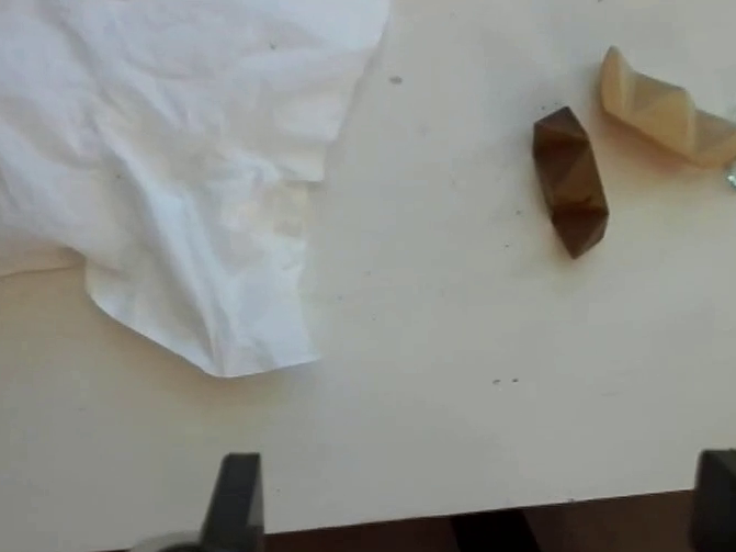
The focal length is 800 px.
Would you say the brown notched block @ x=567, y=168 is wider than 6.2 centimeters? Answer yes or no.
No
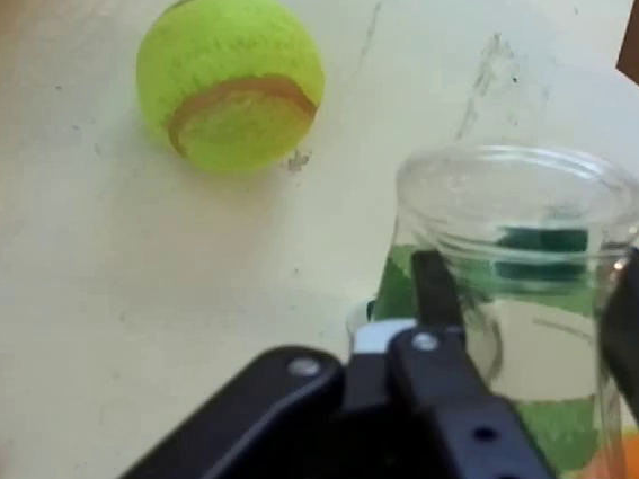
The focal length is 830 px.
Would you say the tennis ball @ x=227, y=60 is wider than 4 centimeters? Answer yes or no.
Yes
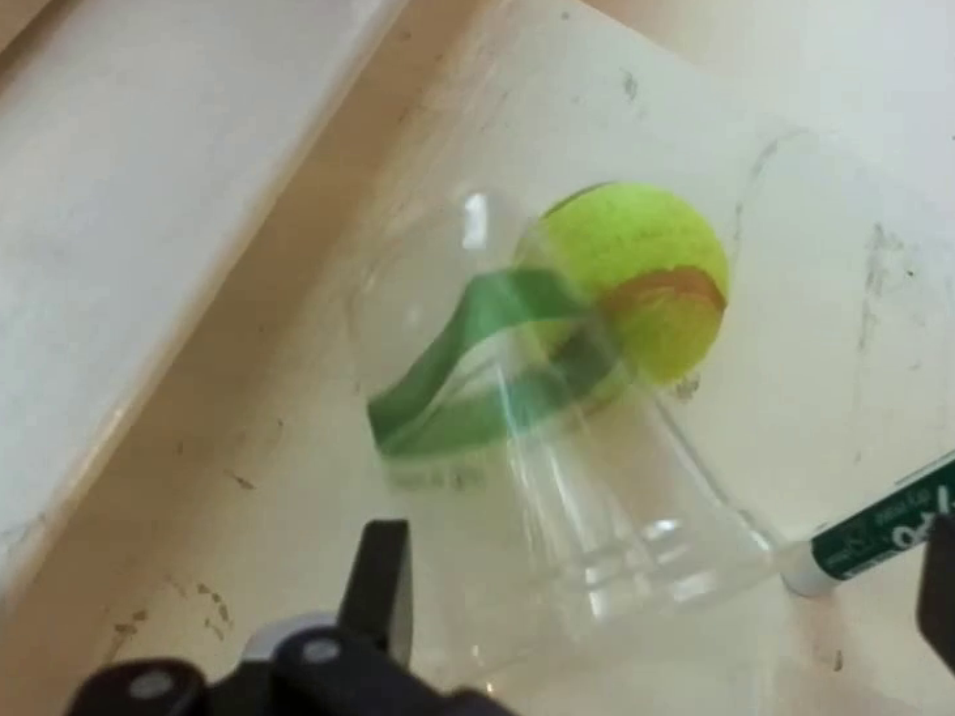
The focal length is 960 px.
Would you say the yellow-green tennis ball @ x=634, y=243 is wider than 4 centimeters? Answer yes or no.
Yes
